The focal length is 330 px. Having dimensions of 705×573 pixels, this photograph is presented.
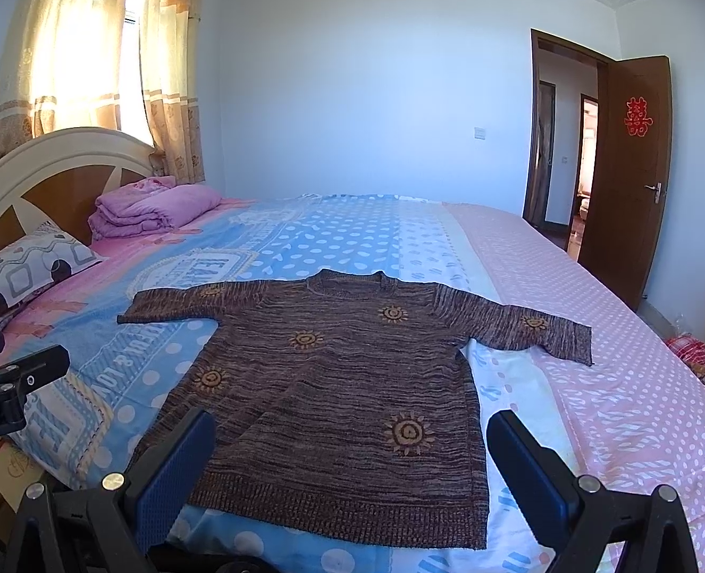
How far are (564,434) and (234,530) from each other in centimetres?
38.6

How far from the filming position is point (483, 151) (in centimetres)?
223.2

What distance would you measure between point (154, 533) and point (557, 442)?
1.317 feet

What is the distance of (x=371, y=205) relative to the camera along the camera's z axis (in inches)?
57.75

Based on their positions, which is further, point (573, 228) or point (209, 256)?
point (573, 228)

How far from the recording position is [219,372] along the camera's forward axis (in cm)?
41.5

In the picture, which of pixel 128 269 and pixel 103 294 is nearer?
pixel 103 294

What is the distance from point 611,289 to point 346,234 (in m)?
2.41

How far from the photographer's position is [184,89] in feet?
5.23

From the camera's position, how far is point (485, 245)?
94.3 cm

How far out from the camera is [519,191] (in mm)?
2307

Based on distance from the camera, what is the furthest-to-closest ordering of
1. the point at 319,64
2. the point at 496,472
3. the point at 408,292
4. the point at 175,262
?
the point at 319,64, the point at 175,262, the point at 408,292, the point at 496,472

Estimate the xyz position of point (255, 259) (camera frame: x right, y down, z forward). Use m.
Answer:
(-0.247, -0.071, 0.811)

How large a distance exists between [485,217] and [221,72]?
2374 millimetres

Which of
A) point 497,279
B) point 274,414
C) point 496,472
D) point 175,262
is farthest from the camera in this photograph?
point 175,262

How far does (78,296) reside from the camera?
24.34 inches

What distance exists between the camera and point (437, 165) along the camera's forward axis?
2324 mm

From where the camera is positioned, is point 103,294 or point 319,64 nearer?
point 103,294

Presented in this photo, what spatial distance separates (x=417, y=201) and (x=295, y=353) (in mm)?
1287

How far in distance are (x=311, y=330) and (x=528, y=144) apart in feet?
8.18

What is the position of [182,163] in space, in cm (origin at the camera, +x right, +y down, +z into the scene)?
(-102.9, -77.9, 171.3)

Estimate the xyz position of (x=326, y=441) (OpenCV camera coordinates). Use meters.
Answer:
(-0.027, 0.164, 0.319)

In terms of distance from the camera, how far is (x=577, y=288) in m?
0.68
